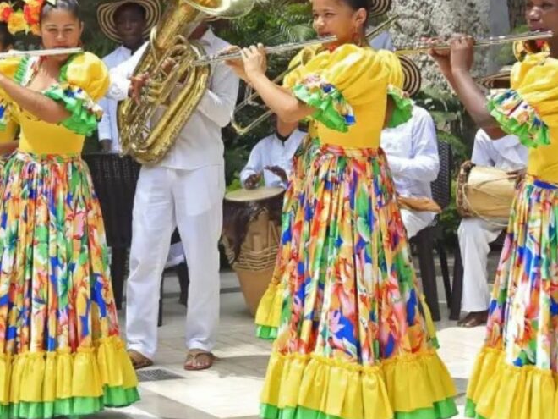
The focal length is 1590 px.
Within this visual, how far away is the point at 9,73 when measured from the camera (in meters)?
7.70

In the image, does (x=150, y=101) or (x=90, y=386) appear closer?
(x=90, y=386)

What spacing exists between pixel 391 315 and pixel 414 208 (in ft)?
12.4

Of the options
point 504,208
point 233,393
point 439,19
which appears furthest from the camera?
point 439,19

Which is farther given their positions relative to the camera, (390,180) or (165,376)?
(165,376)

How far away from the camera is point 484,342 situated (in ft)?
20.8

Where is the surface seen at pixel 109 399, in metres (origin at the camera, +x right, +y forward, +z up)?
(-0.80, 7.50, -0.90)

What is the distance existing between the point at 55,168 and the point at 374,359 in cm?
182

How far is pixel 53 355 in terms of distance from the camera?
24.2 ft

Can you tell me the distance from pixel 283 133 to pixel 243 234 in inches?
137

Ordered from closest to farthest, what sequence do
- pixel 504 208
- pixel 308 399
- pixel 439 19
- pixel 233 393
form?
pixel 308 399 → pixel 233 393 → pixel 504 208 → pixel 439 19

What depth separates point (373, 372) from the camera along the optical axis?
673 centimetres

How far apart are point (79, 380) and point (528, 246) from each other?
92.3 inches

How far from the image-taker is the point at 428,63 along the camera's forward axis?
15.6 metres

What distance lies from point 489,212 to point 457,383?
2.08m

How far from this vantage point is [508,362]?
614 centimetres

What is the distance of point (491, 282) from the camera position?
41.9 feet

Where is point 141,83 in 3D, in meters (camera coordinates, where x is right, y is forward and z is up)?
(-0.75, 8.67, 0.69)

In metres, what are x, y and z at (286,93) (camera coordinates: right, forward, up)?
(0.03, 6.80, 0.49)

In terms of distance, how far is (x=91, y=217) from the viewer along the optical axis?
24.8 feet

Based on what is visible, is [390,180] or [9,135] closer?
[390,180]

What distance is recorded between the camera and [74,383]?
7355mm

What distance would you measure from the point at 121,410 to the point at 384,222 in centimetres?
192
